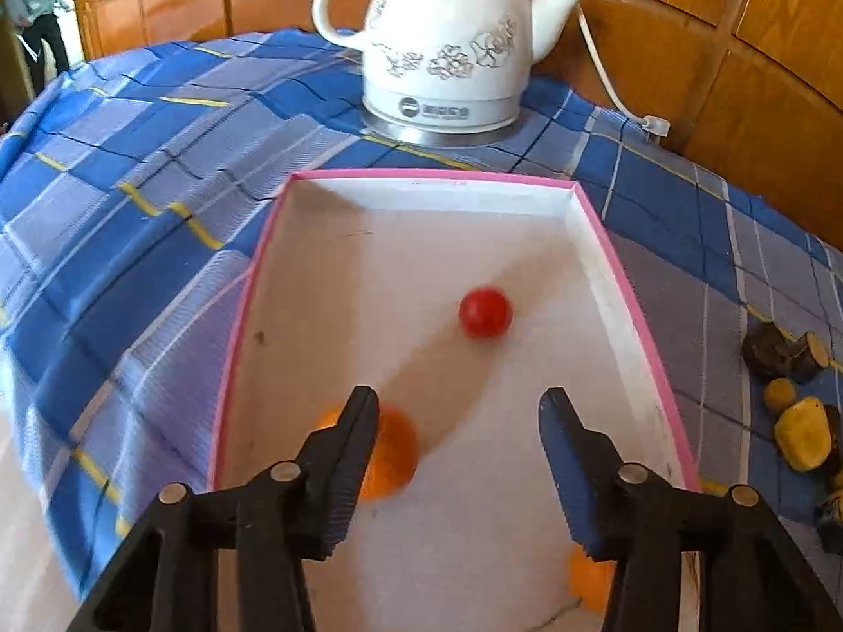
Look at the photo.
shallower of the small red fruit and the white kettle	small red fruit
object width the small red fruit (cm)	2.6
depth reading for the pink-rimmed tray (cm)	19.1
